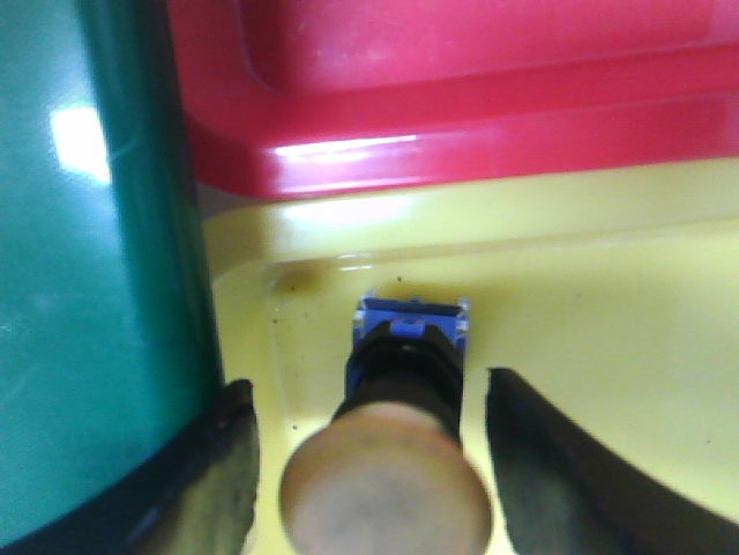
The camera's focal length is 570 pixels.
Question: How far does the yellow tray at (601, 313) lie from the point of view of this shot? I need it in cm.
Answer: Around 16.6 cm

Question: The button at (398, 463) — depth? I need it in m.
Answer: Around 0.098 m

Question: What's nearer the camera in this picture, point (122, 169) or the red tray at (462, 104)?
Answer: Point (122, 169)

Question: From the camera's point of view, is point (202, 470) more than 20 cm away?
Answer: No

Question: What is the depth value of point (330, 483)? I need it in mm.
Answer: Around 100 mm

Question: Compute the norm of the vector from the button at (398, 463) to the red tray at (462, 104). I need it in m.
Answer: Around 0.086 m

